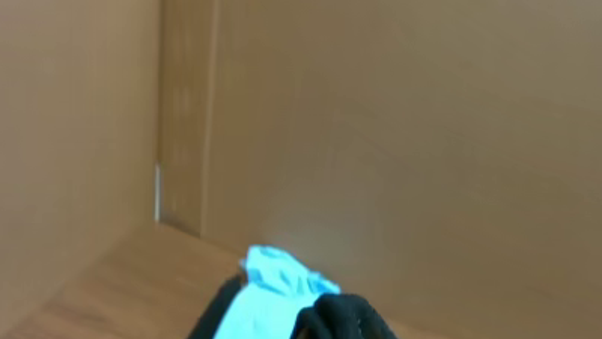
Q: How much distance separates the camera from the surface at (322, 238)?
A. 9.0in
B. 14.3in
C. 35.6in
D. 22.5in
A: C
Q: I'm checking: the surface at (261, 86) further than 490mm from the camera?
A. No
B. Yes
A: B
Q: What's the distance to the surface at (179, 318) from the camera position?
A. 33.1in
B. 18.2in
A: A
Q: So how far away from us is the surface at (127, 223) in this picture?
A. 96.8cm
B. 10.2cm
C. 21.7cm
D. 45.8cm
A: A
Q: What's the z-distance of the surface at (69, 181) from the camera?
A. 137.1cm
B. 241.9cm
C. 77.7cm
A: C
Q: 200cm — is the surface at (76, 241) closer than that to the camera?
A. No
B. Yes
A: B
